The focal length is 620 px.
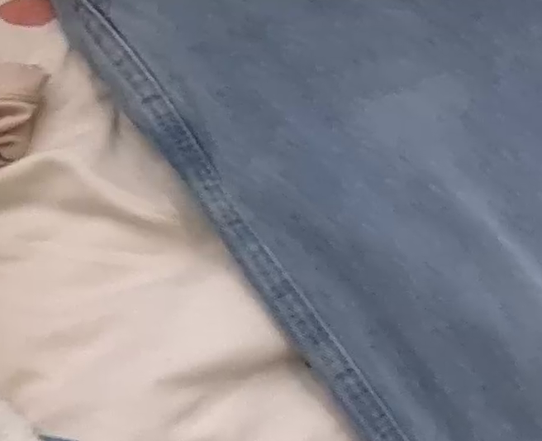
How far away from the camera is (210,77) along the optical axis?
0.968ft

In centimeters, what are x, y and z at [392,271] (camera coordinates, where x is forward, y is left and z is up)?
(25.6, -5.2, -2.1)

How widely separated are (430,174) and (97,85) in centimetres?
16.8

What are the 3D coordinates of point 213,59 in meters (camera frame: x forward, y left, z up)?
(0.301, 0.027, 0.083)

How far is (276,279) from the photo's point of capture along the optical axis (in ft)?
0.807

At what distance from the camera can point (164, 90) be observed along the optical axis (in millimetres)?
269

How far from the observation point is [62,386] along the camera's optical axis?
9.24 inches

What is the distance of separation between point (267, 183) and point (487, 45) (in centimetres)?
15.3

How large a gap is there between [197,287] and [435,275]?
102mm

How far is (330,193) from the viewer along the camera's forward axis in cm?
27.0

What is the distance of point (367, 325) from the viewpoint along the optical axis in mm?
247

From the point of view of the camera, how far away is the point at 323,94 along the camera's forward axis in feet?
0.962

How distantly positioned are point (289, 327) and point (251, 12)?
0.172 metres

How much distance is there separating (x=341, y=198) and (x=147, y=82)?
10.1 cm

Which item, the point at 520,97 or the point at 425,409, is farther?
the point at 520,97

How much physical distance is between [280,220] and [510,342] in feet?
0.370

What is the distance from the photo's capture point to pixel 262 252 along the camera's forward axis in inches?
9.84

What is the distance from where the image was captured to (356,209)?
26.7 cm

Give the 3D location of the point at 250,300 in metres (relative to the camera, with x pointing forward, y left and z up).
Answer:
(0.255, 0.009, -0.034)
